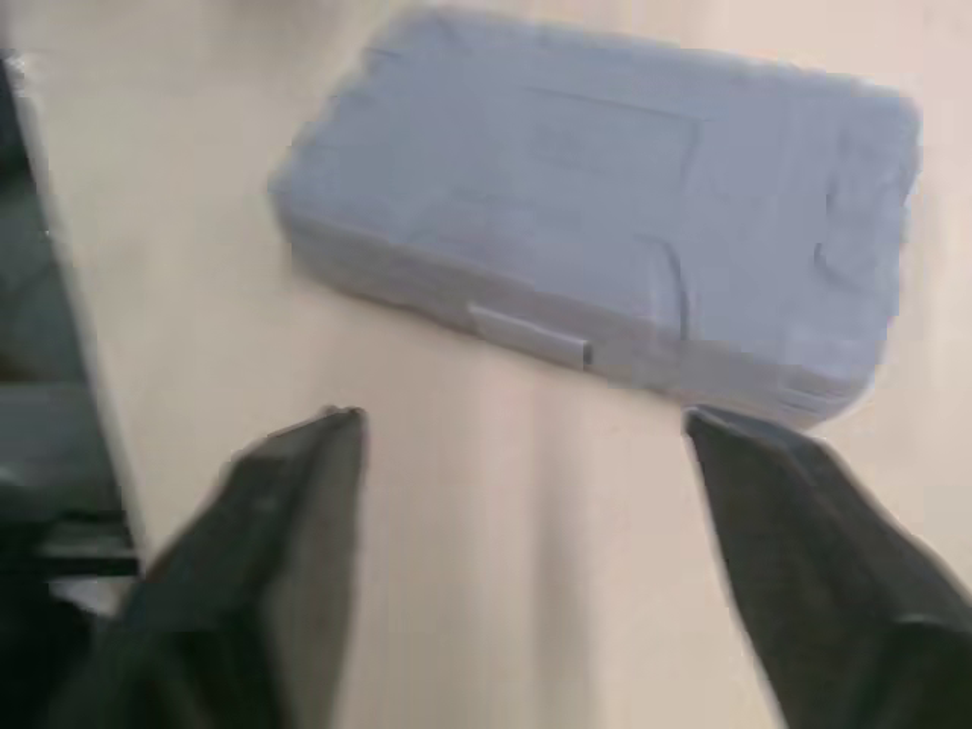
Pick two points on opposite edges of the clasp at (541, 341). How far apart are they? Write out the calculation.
True size ~ 3.8 cm
Edge pixels: (472, 319), (586, 356)
Apparent size = sqrt((586 - 472)**2 + (356 - 319)**2) = 120 px
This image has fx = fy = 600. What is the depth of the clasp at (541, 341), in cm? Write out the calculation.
Depth = focal length * true size / apparent size = 600 * 3.8 / 120 = 19.0 cm
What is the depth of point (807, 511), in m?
0.065
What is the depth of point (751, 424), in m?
0.082
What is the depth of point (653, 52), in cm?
20.2
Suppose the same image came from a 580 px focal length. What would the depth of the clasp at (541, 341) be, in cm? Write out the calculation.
Depth = focal length * true size / apparent size = 580 * 3.8 / 120 = 18.4 cm
